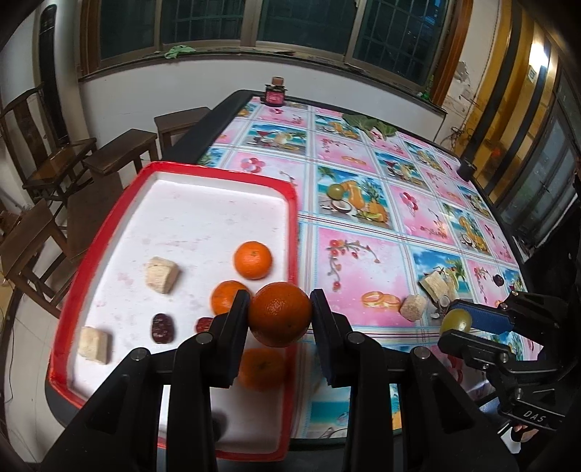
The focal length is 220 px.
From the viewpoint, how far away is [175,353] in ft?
0.225

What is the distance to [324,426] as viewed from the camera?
5.46 inches

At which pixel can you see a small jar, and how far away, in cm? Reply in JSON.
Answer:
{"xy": [275, 94], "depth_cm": 54.5}

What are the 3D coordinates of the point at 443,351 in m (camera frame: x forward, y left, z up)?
(0.102, -0.107, -0.074)

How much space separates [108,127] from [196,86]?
87.8 centimetres

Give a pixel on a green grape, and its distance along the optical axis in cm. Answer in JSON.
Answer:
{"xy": [336, 191], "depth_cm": 32.1}

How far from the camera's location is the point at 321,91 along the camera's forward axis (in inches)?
45.34

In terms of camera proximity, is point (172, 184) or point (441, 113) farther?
point (441, 113)

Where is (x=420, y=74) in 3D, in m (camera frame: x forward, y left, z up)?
(1.039, -1.015, 1.179)

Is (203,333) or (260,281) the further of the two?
(260,281)

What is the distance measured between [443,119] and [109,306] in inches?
74.53

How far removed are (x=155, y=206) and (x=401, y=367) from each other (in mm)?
291

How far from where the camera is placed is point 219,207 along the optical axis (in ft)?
0.885

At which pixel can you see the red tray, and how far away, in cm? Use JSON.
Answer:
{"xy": [174, 169], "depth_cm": 27.2}

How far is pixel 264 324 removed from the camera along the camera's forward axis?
101mm

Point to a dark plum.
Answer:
(498, 280)

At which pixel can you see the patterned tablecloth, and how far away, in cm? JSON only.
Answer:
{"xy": [363, 218], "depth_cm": 31.5}

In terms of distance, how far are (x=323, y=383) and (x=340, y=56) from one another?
1.592 metres

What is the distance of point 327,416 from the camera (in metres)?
0.144

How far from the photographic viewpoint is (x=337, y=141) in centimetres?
47.7

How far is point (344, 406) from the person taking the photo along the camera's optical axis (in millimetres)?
151

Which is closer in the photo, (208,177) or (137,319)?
(137,319)
